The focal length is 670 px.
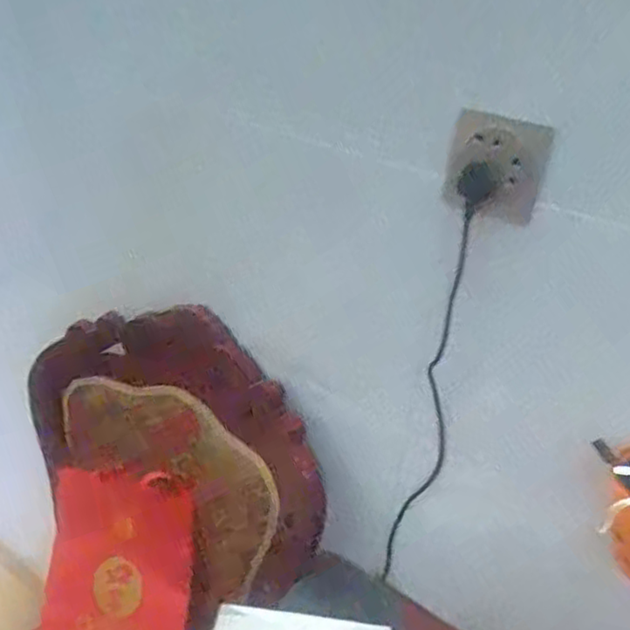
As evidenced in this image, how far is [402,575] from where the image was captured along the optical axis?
2.908ft

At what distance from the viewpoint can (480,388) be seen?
77.4cm

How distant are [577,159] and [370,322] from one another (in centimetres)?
28.7

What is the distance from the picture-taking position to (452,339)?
0.748 metres

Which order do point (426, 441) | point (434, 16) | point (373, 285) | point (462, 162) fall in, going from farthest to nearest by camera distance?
point (426, 441)
point (373, 285)
point (462, 162)
point (434, 16)

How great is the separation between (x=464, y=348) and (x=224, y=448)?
0.381 m

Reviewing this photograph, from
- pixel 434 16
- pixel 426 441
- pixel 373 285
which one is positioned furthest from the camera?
pixel 426 441

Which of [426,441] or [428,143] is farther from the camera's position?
[426,441]

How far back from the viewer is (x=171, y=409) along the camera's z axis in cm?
90.0

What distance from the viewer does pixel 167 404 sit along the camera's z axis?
0.892 m

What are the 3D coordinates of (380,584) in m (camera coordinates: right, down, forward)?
(0.089, 0.362, 0.899)

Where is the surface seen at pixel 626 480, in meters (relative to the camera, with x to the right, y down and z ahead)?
(0.288, 0.153, 0.619)

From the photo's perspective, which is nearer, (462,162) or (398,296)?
(462,162)

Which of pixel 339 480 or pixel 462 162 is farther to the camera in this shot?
pixel 339 480

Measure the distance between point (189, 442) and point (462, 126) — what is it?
1.842 feet

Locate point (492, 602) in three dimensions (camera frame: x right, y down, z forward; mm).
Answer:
(227, 367, 853)

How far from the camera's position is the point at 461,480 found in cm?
82.5

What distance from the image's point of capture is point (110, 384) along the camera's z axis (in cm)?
82.5

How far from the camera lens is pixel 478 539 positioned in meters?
0.841

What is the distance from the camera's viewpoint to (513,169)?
2.065 ft

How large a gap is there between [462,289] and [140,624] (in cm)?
69.9

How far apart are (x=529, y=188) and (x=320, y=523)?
513 millimetres

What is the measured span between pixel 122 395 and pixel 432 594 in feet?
1.578
